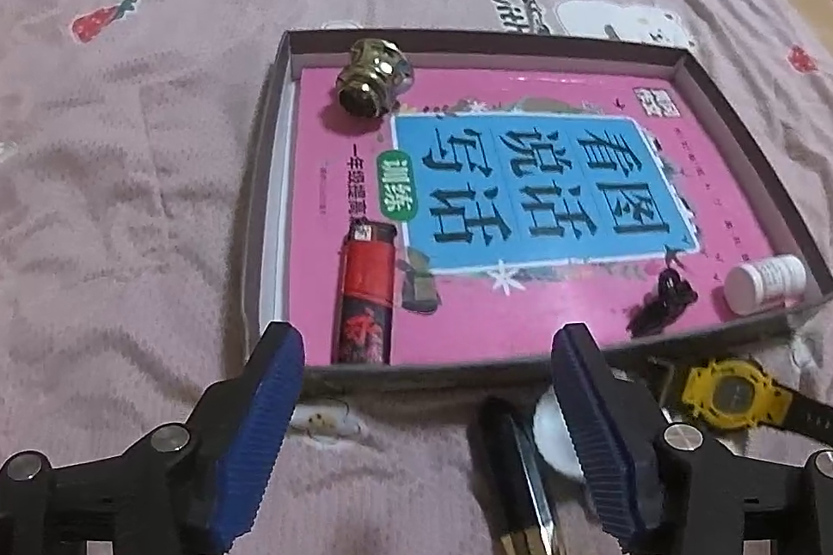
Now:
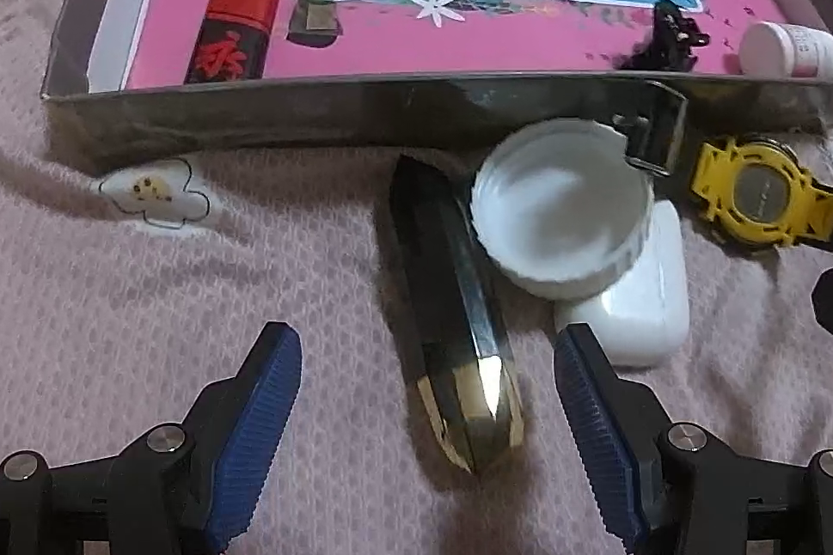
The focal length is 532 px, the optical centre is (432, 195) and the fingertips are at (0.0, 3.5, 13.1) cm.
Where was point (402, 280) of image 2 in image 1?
[487, 474]
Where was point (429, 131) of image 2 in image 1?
[503, 379]
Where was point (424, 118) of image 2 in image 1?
[501, 374]
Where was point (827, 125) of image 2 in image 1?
[795, 326]
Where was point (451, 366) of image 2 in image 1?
[524, 527]
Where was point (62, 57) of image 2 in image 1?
[247, 324]
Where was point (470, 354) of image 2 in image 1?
[533, 517]
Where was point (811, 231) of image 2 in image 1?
[769, 418]
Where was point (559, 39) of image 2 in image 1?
[592, 299]
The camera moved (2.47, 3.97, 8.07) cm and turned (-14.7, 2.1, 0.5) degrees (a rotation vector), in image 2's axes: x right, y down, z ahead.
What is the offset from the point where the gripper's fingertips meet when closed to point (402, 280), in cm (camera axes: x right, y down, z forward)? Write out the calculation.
Same point in image 1: (487, 474)
Lens distortion: too large to triangulate
Depth: about 14.7 cm
Right of the camera = (x - centre x) * depth / focal length = (402 - 432) * 14.7 / 532 = -0.8 cm
Down from the camera = (y - centre y) * depth / focal length = (280 - 195) * 14.7 / 532 = 2.3 cm
From the fingertips = (right, down, depth) - fingertips = (-0.8, 2.3, 14.7) - (0.0, 3.5, 13.1) = (-0.8, -1.2, 1.6) cm
Between the fingers? no
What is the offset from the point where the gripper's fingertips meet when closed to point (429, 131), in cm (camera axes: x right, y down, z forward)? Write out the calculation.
Same point in image 1: (503, 379)
Lens distortion: too large to triangulate
Depth: about 14.8 cm
Right of the camera = (x - centre x) * depth / focal length = (429 - 432) * 14.8 / 532 = -0.1 cm
Down from the camera = (y - centre y) * depth / focal length = (131 - 195) * 14.8 / 532 = -1.8 cm
From the fingertips = (right, down, depth) - fingertips = (-0.1, -1.8, 14.8) - (0.0, 3.5, 13.1) = (-0.1, -5.3, 1.7) cm
Between the fingers? no
